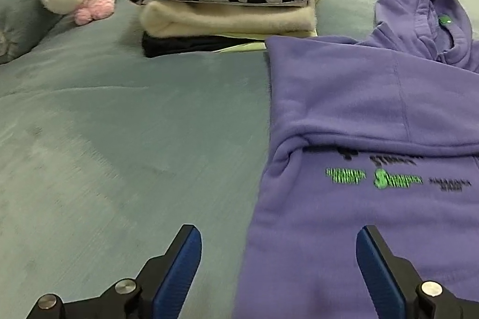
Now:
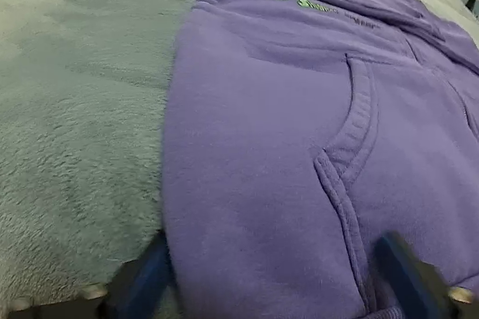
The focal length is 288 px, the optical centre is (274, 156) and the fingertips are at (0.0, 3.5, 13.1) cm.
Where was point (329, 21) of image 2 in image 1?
[407, 210]
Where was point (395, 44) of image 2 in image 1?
out of view
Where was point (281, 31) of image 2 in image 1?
[350, 262]
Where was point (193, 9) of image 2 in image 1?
[248, 249]
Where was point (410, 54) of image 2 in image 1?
out of view
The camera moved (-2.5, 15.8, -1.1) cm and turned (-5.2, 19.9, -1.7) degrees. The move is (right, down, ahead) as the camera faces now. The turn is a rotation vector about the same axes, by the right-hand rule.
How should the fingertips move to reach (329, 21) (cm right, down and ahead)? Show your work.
Match in image 1: (407, 210)
Lens distortion: too large to triangulate
Depth ≈ 25.5 cm
Right of the camera ≈ 5.4 cm
Down from the camera ≈ -13.2 cm
Offset = (right, down, depth) - fingertips = (5.4, -13.2, 25.5) - (0.0, 3.5, 13.1) = (5.4, -16.7, 12.4) cm
If I closed now, would that point be between the fingertips? no
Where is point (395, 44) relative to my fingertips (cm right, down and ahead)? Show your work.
Match in image 1: out of view, so can't triangulate
Depth ≈ 28.5 cm
Right of the camera ≈ 13.5 cm
Down from the camera ≈ -12.7 cm
Offset = (right, down, depth) - fingertips = (13.5, -12.7, 28.5) - (0.0, 3.5, 13.1) = (13.5, -16.2, 15.4) cm
If I closed now, would that point be between the fingertips? no
